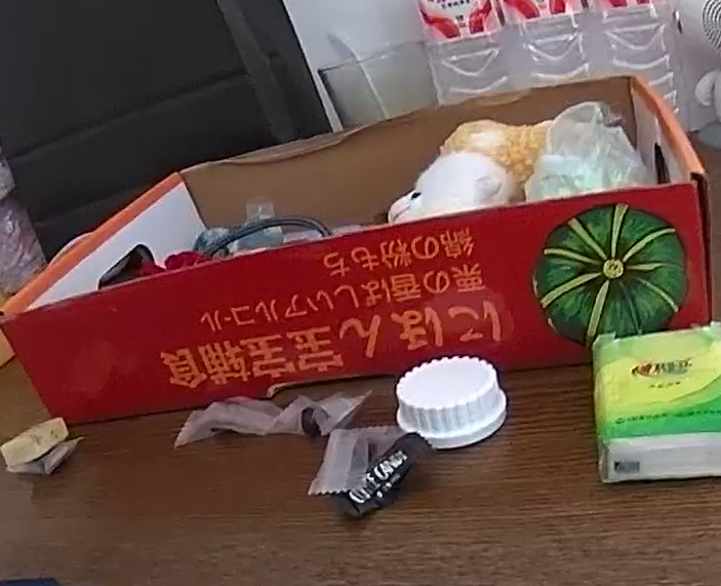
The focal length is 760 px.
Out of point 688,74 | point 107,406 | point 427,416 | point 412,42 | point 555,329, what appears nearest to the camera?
point 427,416

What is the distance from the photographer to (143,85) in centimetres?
56.6

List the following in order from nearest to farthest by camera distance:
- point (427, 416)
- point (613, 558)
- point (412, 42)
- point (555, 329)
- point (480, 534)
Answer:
point (613, 558) → point (480, 534) → point (427, 416) → point (555, 329) → point (412, 42)

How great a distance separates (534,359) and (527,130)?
184 millimetres

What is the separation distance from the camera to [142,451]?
0.333 m

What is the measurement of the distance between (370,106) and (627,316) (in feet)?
1.156

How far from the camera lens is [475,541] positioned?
0.731 feet

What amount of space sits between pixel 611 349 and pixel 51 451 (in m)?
0.256

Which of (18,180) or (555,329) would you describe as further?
(18,180)

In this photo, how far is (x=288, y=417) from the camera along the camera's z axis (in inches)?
12.46

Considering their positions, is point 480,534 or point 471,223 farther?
point 471,223

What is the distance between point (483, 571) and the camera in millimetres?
210

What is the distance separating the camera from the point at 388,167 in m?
0.513

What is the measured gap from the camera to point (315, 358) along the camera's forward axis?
324 mm

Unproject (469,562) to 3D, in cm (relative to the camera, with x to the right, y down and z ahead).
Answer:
(3.4, 7.8, 21.5)

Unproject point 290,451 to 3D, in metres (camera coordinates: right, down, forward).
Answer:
(-0.028, 0.062, 0.297)

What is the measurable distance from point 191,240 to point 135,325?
212 mm

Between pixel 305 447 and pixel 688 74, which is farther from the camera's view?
pixel 688 74

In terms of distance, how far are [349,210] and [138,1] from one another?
0.740 feet

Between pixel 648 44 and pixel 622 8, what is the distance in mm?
32

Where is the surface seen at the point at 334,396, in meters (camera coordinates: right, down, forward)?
(-0.010, 0.042, 0.305)

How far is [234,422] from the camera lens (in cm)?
31.6

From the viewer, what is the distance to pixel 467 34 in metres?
0.542
